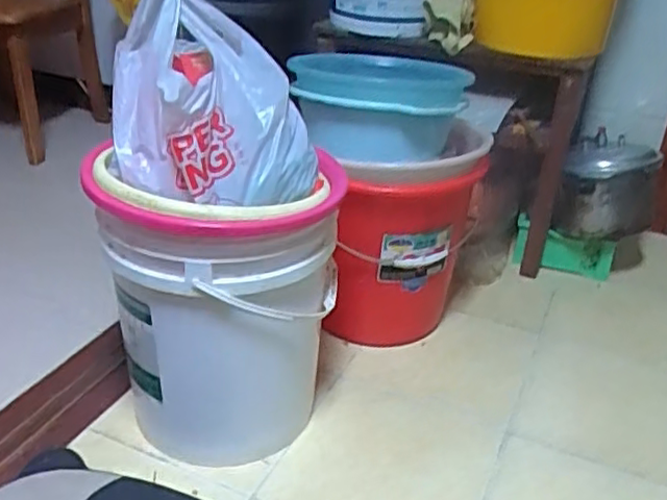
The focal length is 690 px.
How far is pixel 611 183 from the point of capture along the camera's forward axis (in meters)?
1.536

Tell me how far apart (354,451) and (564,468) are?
327 mm

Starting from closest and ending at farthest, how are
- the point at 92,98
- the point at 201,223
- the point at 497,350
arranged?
the point at 201,223 → the point at 497,350 → the point at 92,98

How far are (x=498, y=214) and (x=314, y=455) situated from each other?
80.2cm

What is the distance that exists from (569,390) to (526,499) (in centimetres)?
27.4

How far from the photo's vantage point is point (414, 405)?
1.174m

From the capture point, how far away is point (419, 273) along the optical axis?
4.051ft

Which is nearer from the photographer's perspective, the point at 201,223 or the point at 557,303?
the point at 201,223

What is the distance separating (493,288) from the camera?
1580mm

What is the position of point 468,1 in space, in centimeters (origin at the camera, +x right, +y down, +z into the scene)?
(28.7, -52.9, 146.3)

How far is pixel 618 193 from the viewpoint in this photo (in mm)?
1544

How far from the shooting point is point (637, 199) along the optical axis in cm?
155.1

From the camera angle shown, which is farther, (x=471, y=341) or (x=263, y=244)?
(x=471, y=341)

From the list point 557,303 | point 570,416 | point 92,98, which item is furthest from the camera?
point 92,98

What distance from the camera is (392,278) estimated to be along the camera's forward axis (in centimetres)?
121.3

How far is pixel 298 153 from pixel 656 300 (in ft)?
3.130

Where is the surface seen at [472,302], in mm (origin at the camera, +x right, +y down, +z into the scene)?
(316, 120, 1561)

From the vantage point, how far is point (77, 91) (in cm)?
251.4

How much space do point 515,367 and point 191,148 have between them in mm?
775

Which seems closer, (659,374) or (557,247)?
(659,374)

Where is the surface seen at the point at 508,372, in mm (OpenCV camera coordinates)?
(323, 227, 1273)

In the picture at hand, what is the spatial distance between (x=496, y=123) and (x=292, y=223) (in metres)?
0.785

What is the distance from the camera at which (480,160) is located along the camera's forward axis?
1181 mm
